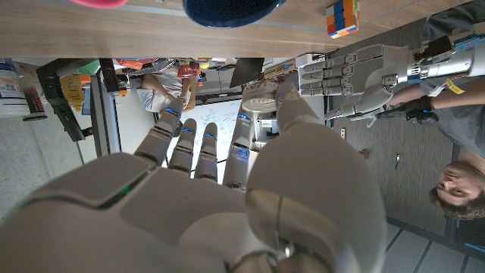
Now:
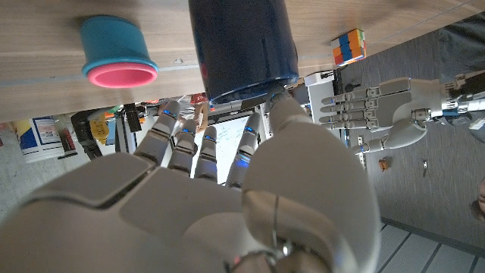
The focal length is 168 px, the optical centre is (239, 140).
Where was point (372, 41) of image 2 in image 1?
[365, 18]
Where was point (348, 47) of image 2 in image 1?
[341, 15]
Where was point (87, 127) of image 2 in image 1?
[57, 83]
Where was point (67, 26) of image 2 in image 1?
out of view
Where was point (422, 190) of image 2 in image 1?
[392, 181]
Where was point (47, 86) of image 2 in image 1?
out of view
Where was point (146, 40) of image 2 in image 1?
out of view
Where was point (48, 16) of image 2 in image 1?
out of view
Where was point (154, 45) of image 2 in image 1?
out of view
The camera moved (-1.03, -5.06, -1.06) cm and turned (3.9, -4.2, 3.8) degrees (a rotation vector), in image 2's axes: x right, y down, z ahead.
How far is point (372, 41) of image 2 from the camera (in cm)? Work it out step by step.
In image 1: (365, 18)
Lens distortion: small, but non-square pixels can throw off triangulation
Estimated depth ≈ 50.1 cm
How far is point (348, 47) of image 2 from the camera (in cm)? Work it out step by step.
In image 1: (341, 15)
Lens distortion: small, but non-square pixels can throw off triangulation
Estimated depth ≈ 38.8 cm
